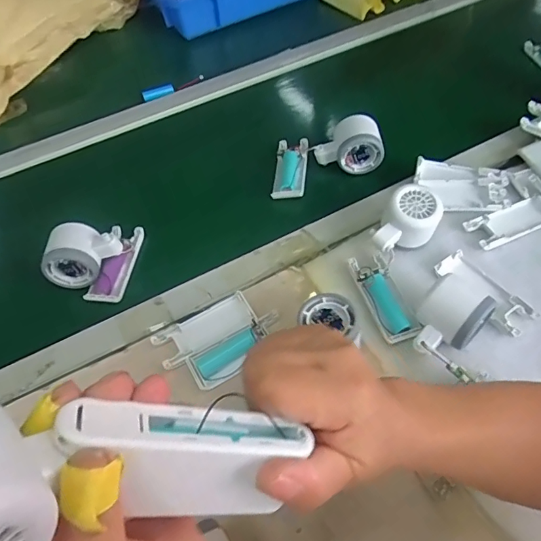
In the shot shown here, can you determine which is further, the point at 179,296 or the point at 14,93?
the point at 14,93

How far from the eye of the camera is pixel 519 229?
534 millimetres

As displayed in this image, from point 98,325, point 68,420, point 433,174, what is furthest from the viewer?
point 433,174

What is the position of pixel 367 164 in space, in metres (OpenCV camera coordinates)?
(0.124, -0.137, 0.605)

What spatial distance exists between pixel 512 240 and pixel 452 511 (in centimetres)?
29.7

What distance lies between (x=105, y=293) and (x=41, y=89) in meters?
0.454

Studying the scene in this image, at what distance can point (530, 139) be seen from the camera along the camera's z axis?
23.53 inches

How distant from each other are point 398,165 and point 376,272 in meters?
0.254

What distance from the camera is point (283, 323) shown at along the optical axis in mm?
487

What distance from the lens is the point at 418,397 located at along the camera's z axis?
0.909ft

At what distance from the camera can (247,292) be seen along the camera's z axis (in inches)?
20.32

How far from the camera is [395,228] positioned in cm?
50.1

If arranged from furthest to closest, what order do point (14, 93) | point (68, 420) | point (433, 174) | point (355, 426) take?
point (14, 93) > point (433, 174) > point (355, 426) > point (68, 420)

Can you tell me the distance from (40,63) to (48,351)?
51.8 cm

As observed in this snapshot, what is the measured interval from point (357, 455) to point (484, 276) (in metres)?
0.348

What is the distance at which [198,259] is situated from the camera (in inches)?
22.61

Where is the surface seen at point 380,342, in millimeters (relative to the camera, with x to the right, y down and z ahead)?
(109, 71, 467)

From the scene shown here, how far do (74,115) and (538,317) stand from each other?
28.55 inches

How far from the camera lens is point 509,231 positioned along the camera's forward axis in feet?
1.752

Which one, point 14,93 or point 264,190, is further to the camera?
point 14,93

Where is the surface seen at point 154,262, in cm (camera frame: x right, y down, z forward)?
(-14.0, -1.0, 57.1)

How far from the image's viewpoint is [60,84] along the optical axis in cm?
78.2

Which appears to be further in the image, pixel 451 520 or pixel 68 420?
pixel 451 520
